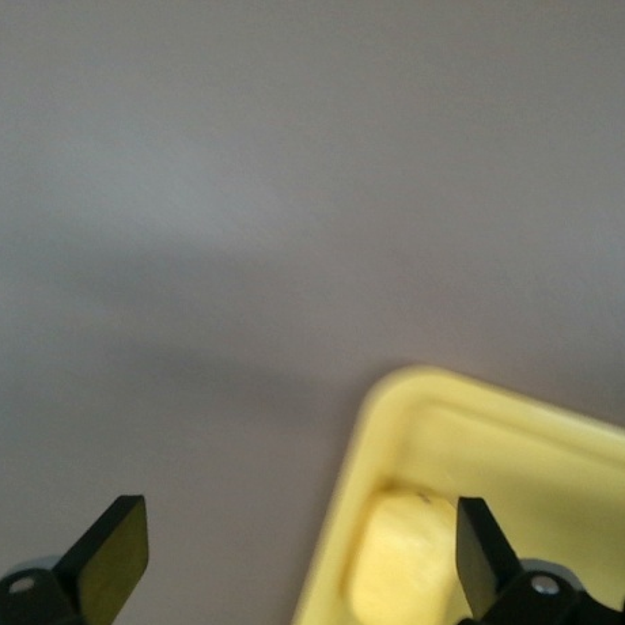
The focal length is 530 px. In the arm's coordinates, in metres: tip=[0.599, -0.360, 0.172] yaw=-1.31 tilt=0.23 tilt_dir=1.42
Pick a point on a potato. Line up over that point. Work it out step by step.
Potato: pixel (402, 569)
Going straight down, the gripper lands at: (373, 435)
Offset right in the picture: about 0.018 m
Offset up in the picture: about -0.072 m
Picture right, in the arm's axes = (cos(yaw), sin(yaw)) = (cos(-1.31), sin(-1.31)) = (0.258, -0.966)
Picture up, in the arm's axes = (-sin(yaw), cos(yaw)) = (0.966, 0.258)
Move = offset right * picture right + offset up * picture up = 0.018 * (0.258, -0.966) + (-0.072) * (0.966, 0.258) = (-0.065, -0.036) m
Target = tip + move = (0.599, -0.360) + (-0.065, -0.036) = (0.534, -0.396) m
Distance to move = sqrt((-0.065)^2 + (-0.036)^2) = 0.074 m
Lined up before the move (within 0.02 m)? 0.074 >= 0.02, so no
